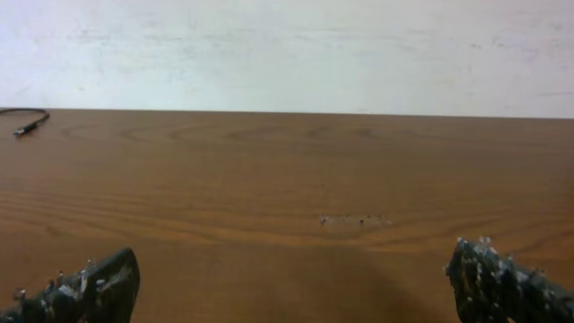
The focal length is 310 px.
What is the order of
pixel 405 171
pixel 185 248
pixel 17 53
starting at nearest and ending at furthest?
pixel 185 248
pixel 405 171
pixel 17 53

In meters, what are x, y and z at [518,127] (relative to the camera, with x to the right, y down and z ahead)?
(0.416, -0.061, 0.555)

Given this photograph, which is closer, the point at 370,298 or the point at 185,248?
the point at 370,298

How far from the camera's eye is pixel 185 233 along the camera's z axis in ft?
1.113

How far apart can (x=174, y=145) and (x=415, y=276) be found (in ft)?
1.304

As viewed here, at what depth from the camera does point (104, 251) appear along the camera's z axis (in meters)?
0.318

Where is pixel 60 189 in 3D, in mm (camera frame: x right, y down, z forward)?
(-300, 38, 408)

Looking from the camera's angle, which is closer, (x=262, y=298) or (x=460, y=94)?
(x=262, y=298)

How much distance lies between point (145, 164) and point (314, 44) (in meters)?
0.344

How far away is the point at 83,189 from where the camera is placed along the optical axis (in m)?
0.408

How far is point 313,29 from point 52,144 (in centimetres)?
48.2

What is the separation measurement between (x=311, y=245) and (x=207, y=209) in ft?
0.440

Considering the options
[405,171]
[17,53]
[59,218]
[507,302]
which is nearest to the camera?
[507,302]

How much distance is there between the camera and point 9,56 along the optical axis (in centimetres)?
60.1

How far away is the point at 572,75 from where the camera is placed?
0.543 meters

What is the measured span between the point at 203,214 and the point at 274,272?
119mm

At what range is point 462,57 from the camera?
541 millimetres

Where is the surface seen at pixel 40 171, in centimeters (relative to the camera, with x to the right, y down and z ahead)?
(-35.8, 1.5, 44.7)

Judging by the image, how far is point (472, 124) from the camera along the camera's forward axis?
564 mm

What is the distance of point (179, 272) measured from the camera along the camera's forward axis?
0.970 feet

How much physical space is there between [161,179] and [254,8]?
1.058 ft

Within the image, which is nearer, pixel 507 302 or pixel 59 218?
pixel 507 302

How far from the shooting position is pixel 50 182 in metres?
0.424
